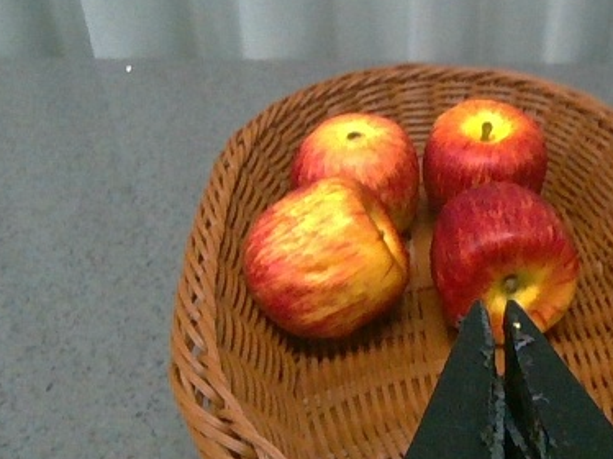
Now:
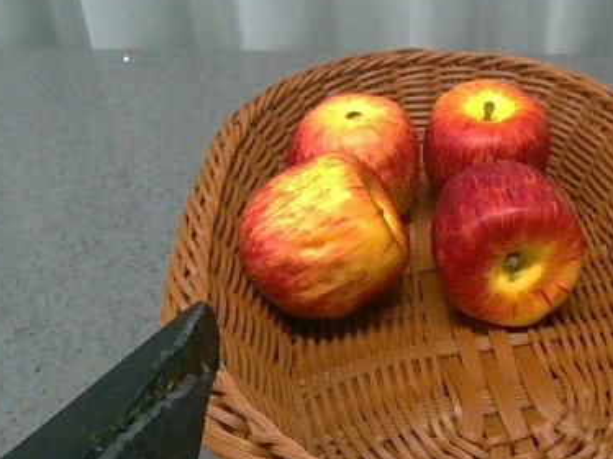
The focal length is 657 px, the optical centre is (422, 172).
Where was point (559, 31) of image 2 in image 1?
[557, 40]
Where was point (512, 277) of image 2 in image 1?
[509, 298]
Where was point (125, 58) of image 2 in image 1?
[127, 68]
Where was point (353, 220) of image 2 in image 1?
[354, 245]
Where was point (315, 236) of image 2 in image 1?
[318, 261]
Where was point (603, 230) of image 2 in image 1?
[599, 247]
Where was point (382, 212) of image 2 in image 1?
[383, 235]
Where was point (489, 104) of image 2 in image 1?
[487, 124]
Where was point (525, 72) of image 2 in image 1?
[522, 88]
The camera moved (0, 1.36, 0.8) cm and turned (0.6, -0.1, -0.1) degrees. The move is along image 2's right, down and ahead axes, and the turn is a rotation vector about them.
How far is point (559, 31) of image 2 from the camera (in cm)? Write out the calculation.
In image 1: (557, 40)
Lens distortion: small
Without the rotation = (557, 40) rotated by (-0.6, 0.1, 0.1) degrees = (558, 47)
Parallax in y = 47 - 31 = 16 px
Pixels from centre = 47 - 172 = -125 px
Depth = (focal length * move down - pixels from centre * move ahead) / parallax = (657 * 1.36 - (-125) * 0.8) / 16 = (893.52 - (-100)) / 16 = 993.52 / 16 = 62.1 cm
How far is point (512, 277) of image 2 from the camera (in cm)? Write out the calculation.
In image 1: (509, 298)
Lens distortion: small
Without the rotation = (509, 298) rotated by (-0.6, 0.1, 0.1) degrees = (510, 305)
Parallax in y = 305 - 277 = 28 px
Pixels from centre = 305 - 172 = 133 px
Depth = (focal length * move down - pixels from centre * move ahead) / parallax = (657 * 1.36 - 133 * 0.8) / 28 = (893.52 - 106.4) / 28 = 787.12 / 28 = 28.1 cm
